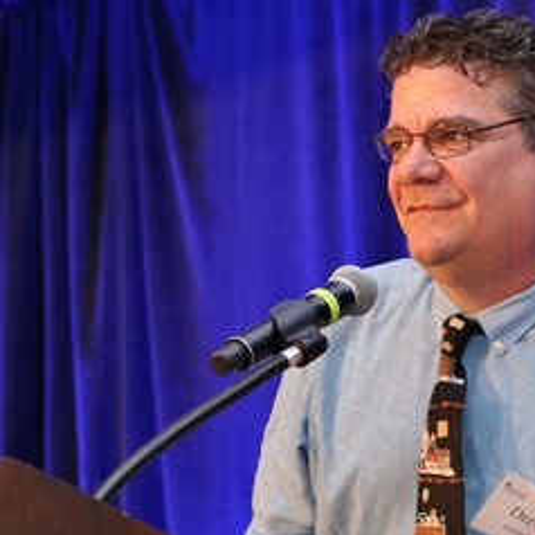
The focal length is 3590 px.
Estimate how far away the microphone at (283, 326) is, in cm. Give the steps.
Edges: (210, 363), (375, 280)
Physical span across the view: about 15.2 cm
Span in the image = sqrt((375 - 210)^2 + (363 - 280)^2) = 185 px
Depth = focal length * physical span / span in the image = 3590 * 15.2 / 185 = 295.0 cm
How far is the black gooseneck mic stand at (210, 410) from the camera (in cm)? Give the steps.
Edges: (94, 494), (326, 335)
Physical span across the view: about 22.6 cm
Span in the image = sqrt((326 - 94)^2 + (494 - 335)^2) = 281 px
Depth = focal length * physical span / span in the image = 3590 * 22.6 / 281 = 288.7 cm
